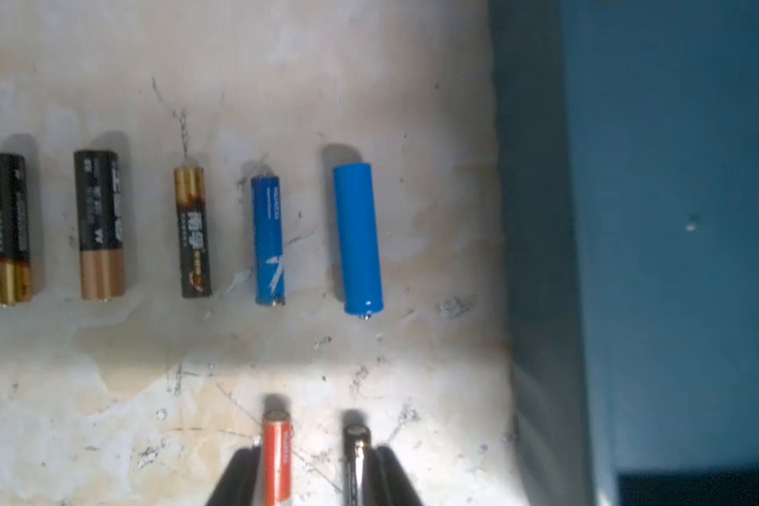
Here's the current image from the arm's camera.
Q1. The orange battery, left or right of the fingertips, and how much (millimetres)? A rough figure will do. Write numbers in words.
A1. Left: seventeen millimetres

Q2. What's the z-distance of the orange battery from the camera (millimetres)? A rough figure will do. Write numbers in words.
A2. One hundred forty-seven millimetres

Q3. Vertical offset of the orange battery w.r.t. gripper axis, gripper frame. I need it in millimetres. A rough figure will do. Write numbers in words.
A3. Down: fifty-two millimetres

